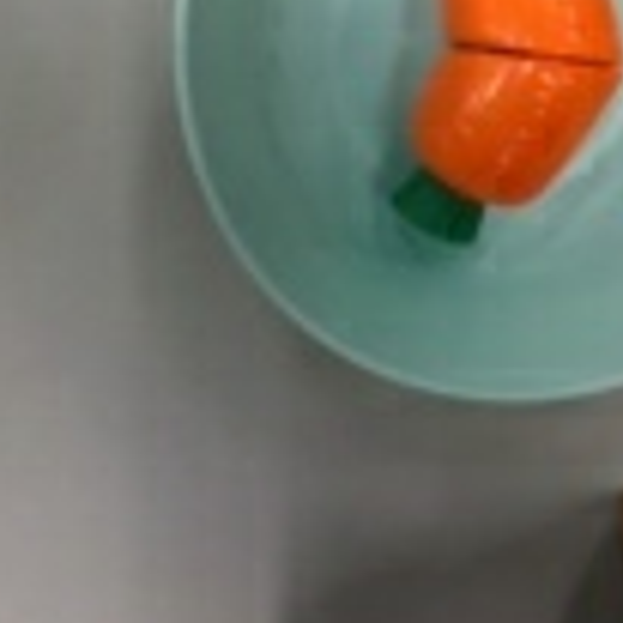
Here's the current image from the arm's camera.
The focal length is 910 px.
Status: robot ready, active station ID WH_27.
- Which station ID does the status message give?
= WH_27
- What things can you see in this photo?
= A toy carrot with a green top in a pale teal bowl on a grey surface.
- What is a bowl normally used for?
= It is normally used for holding or serving food.
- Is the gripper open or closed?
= The gripper can't be seen clearly enough in this photo to tell whether it is open or closed.
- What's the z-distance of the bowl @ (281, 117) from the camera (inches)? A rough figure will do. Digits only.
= 8
